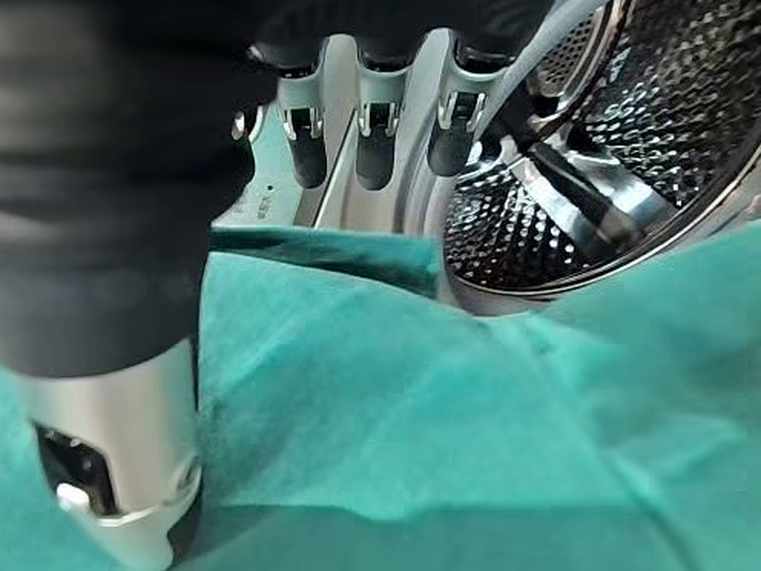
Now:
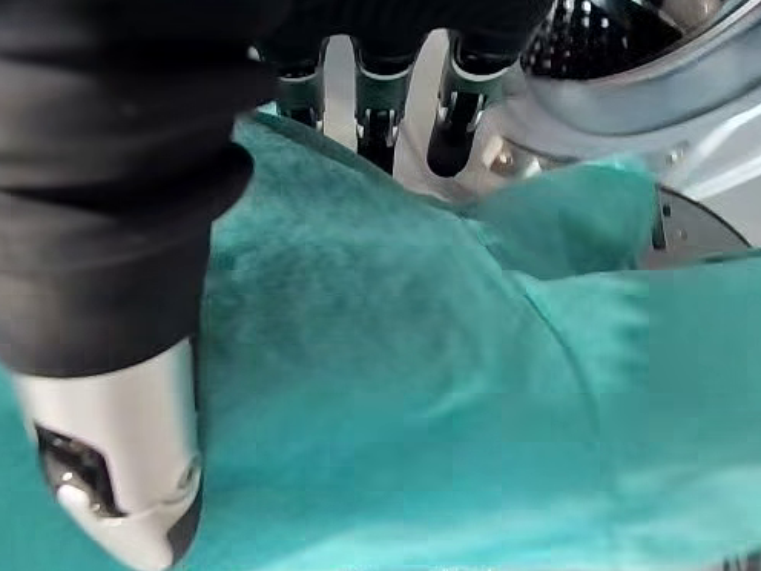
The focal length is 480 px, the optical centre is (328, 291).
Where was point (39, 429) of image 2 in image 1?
on the gripper
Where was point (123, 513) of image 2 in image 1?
on the gripper
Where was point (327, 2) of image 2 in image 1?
on the gripper
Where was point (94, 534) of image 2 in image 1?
on the gripper
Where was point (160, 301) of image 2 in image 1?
on the gripper
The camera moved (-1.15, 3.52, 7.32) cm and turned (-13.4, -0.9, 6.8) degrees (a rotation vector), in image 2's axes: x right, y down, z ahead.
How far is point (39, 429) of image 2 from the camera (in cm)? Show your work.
Match in image 1: it moves with the camera, so can't triangulate
Depth ≈ 7.3 cm
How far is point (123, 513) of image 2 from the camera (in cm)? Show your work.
Match in image 1: it moves with the camera, so can't triangulate
Depth ≈ 8.0 cm
